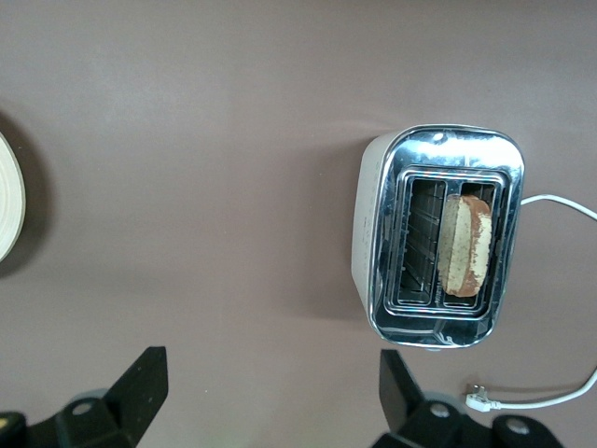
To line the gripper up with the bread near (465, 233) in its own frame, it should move 18.6 cm right and 2.6 cm up.
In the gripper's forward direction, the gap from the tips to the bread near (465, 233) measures 21.8 cm.
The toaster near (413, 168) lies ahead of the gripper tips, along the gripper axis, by 22.2 cm.
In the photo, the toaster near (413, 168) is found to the right of the gripper.
